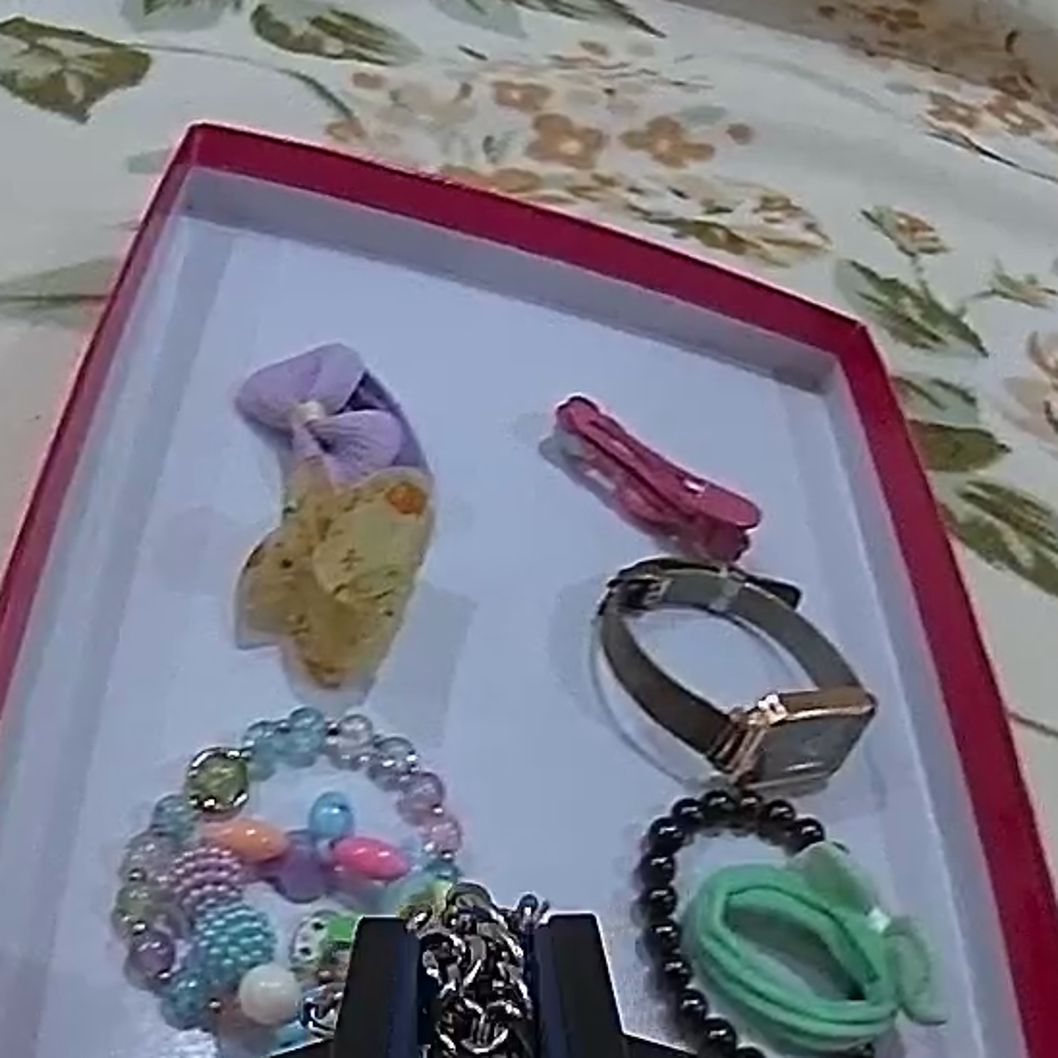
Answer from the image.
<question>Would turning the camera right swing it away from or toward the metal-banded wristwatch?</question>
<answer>toward</answer>
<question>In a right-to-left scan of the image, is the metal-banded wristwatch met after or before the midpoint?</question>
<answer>before</answer>
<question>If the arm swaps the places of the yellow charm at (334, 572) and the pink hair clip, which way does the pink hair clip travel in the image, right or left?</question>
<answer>left</answer>
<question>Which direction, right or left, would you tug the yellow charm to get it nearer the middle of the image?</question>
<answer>right</answer>
